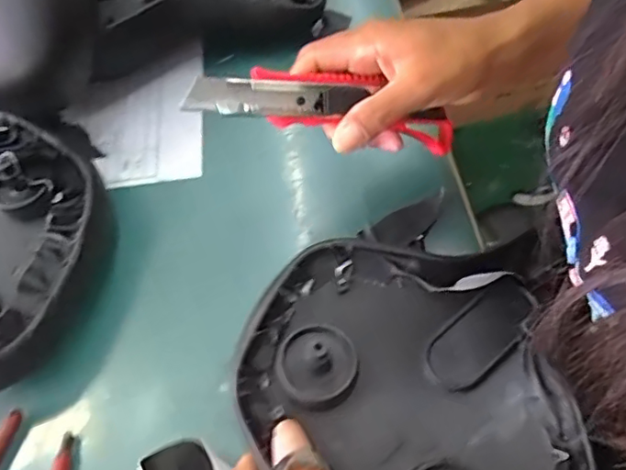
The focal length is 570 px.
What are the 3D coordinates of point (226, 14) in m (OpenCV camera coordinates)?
(-0.072, -0.183, 0.472)

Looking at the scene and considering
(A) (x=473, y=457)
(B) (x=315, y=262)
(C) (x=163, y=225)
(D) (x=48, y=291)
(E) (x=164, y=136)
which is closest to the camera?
(A) (x=473, y=457)

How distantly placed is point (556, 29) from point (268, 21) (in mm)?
242

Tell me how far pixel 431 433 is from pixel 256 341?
10.0 cm

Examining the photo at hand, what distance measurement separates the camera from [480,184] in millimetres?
524

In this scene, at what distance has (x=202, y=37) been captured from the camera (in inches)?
18.93

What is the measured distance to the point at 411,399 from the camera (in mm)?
295

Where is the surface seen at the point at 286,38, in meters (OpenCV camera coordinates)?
(-0.023, -0.171, 0.494)

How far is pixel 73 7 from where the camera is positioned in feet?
1.384

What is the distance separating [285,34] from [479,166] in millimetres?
210

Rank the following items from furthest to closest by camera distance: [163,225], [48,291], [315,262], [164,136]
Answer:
1. [164,136]
2. [163,225]
3. [48,291]
4. [315,262]

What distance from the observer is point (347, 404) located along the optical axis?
29.4cm

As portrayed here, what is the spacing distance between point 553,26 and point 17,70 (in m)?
0.367

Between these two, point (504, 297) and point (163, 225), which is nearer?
point (504, 297)

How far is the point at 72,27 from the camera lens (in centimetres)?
42.3

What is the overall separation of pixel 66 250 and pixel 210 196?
10.4cm

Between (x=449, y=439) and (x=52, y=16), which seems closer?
(x=449, y=439)

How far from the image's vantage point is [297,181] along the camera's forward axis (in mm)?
417

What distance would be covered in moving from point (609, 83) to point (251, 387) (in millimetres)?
212

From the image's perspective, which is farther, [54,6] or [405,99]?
[54,6]

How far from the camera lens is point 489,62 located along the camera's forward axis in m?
0.328

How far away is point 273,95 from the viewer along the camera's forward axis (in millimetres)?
317

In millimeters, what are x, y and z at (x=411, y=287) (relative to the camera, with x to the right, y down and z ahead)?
(54, 29, 313)
